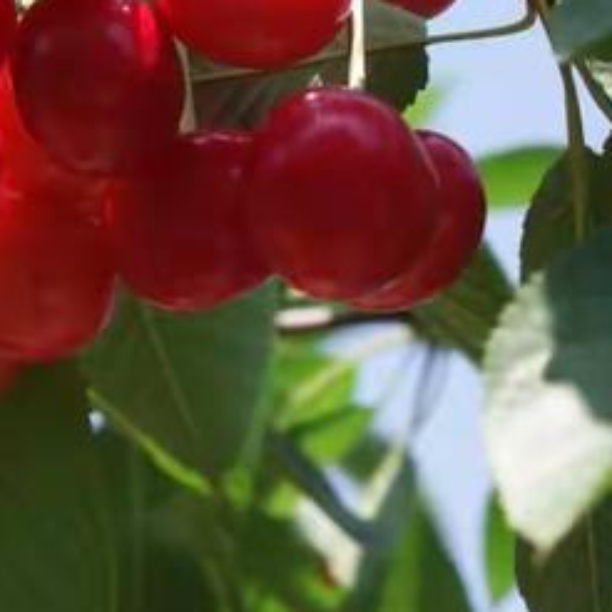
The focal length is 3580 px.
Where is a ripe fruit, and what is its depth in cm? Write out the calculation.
Location: (339, 192)
Edges: (322, 90), (357, 297)
Apparent size = sqrt((357 - 322)^2 + (297 - 90)^2) = 210 px
True size: about 2.0 cm
Distance = focal length * true size / apparent size = 3580 * 2.0 / 210 = 34.1 cm
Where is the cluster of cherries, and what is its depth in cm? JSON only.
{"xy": [80, 128], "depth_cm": 34.7}
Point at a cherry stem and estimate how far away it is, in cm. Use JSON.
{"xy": [359, 11], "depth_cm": 34.9}
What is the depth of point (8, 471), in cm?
41.0
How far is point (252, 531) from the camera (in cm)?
52.4
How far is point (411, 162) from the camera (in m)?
0.339
